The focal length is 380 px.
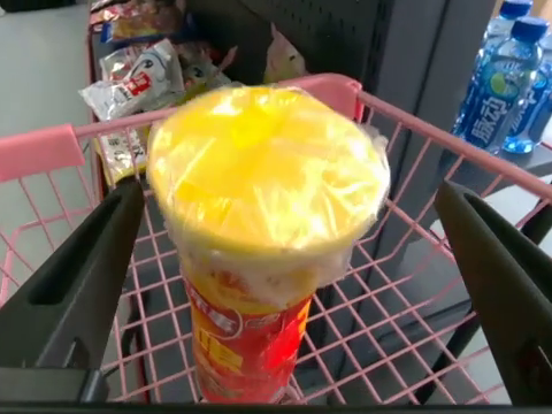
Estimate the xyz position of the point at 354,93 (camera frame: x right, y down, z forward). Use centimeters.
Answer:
(6.6, -9.6, 31.9)

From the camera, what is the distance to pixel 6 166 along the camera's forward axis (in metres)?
0.25

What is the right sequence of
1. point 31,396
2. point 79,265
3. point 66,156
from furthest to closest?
1. point 66,156
2. point 79,265
3. point 31,396

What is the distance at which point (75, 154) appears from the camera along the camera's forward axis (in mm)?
262

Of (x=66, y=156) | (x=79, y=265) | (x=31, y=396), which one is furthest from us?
(x=66, y=156)

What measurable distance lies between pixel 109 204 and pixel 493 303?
0.329 feet

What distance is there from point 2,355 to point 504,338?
0.10 meters

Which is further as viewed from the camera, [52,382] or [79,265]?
[79,265]

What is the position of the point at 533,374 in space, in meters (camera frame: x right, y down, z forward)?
(0.051, 0.033, 0.076)

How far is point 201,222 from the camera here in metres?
0.09

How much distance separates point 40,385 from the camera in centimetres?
5.7

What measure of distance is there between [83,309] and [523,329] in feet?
0.30

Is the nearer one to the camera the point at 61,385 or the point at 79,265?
the point at 61,385

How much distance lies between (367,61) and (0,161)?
31.0cm

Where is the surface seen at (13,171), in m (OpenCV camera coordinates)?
(-0.183, -0.024, 0.251)

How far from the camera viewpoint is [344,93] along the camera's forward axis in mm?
323

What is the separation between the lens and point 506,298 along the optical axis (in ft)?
0.28

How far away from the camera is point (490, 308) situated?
0.09 metres

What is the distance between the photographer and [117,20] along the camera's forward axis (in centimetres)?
86.1

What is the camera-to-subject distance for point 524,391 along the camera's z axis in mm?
79

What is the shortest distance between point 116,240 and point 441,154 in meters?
0.45

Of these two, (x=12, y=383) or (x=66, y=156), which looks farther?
(x=66, y=156)
